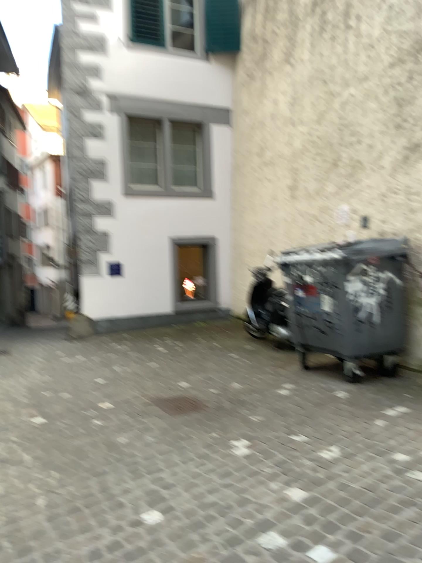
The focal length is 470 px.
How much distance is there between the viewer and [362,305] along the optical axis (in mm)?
4285

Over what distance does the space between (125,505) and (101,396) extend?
2.06m

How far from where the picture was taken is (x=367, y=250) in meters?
4.32

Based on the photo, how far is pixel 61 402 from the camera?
4363 mm

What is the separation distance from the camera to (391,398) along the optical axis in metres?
3.91

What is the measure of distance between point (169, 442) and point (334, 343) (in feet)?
6.42

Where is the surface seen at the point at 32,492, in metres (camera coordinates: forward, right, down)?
(2.87, -1.09, 1.34)

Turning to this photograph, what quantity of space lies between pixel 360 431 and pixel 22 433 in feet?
8.53

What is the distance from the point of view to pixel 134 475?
2943 millimetres

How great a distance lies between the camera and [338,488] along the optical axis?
251 centimetres

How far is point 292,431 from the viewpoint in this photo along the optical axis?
3.36m

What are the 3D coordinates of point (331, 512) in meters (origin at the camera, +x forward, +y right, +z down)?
(2.29, 0.60, 1.17)

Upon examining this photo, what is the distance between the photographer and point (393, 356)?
14.2 feet

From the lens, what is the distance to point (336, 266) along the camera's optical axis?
438 cm

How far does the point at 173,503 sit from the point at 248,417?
1.33 metres

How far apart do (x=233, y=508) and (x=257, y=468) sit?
481mm

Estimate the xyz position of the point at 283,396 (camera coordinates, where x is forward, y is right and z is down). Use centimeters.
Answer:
(424, 67, 110)
